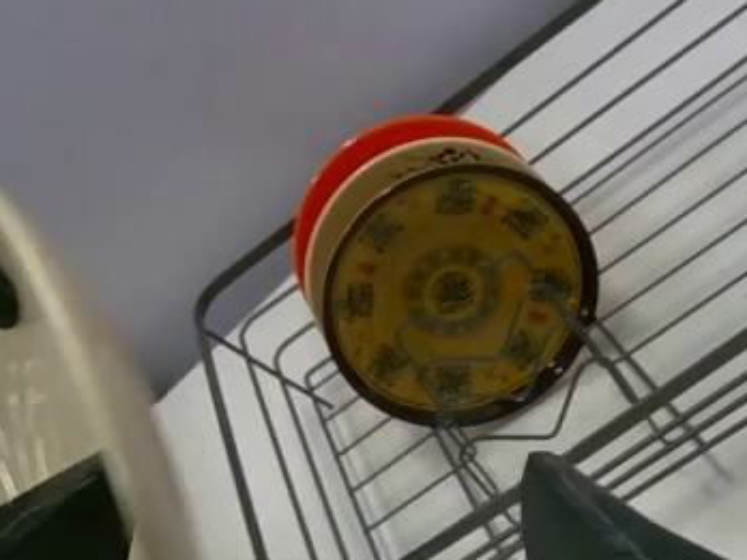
**Question:** Does the blotched cream plate seen at (35, 395) appear on the left or right relative to the tool tip?
**Answer:** Left

**Question:** How far across, left or right, is the gold-patterned plate seen at (460, 273) from the jaws?
**Answer:** Right: 5.9cm

**Question:** How far is it, along the gripper's heading, from the fingertips to the gold-patterned plate seen at (460, 273)?
**Answer:** About 25.1cm

